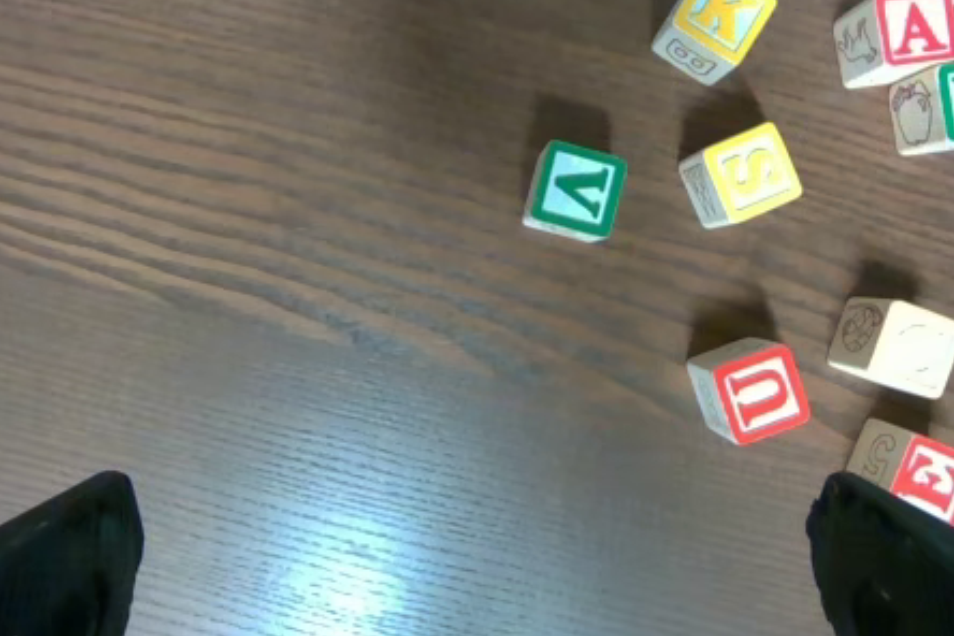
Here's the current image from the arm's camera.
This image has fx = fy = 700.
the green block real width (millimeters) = 32
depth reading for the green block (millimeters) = 257
